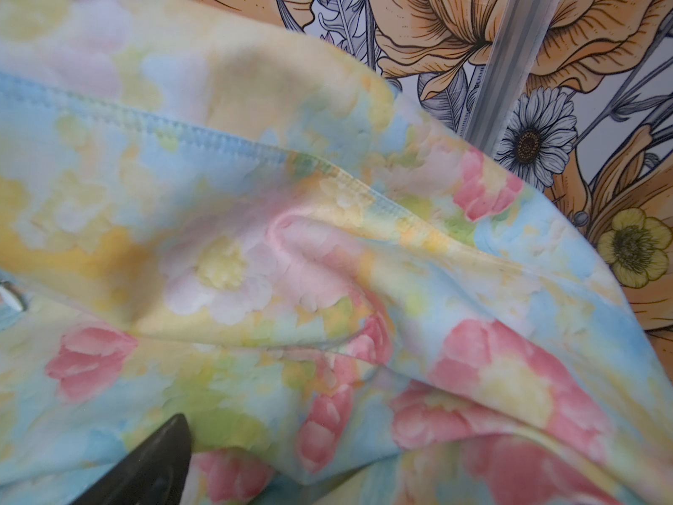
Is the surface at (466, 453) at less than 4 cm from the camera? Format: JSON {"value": false}
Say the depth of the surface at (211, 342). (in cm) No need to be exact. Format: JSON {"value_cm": 11}
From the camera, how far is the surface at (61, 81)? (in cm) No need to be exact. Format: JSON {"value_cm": 7}
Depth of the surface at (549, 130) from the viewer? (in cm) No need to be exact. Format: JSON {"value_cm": 34}
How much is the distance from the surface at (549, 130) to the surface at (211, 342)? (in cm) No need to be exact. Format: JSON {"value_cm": 41}
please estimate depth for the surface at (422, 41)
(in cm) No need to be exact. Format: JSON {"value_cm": 37}
